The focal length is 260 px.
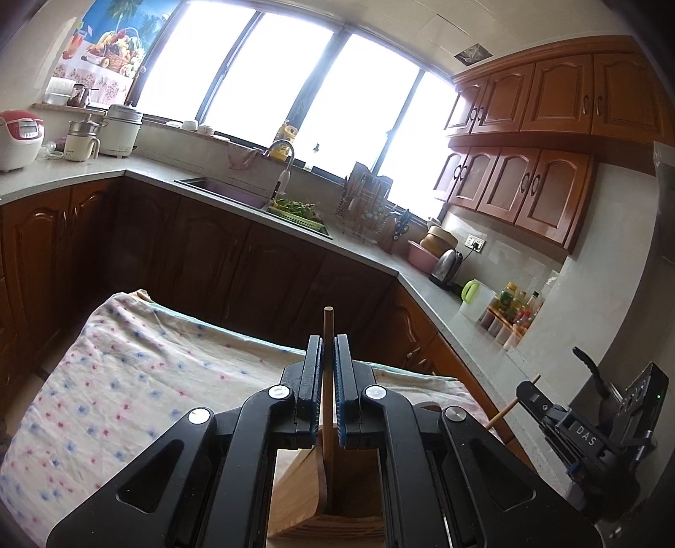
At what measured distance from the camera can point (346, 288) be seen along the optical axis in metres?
1.230

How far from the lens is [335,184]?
1553 mm

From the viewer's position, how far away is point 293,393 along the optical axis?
0.261ft

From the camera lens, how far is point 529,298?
3.173 feet

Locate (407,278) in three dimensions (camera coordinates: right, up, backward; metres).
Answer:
(0.379, -0.010, -1.152)

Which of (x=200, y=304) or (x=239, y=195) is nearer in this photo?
(x=200, y=304)

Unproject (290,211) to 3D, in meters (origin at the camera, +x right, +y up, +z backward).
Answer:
(-0.167, 0.315, -1.234)

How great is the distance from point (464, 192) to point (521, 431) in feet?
4.315

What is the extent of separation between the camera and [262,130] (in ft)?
5.133

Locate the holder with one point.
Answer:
(337, 493)

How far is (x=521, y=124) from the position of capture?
2.540 ft

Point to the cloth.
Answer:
(126, 379)

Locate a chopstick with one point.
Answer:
(328, 332)

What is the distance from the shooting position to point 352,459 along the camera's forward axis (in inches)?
6.43

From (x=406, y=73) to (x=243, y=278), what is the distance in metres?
1.878

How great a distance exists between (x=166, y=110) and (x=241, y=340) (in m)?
1.965

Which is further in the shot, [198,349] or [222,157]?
[222,157]

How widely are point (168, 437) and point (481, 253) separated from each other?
5.603 ft

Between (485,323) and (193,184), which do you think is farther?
(193,184)

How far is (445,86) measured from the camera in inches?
59.04
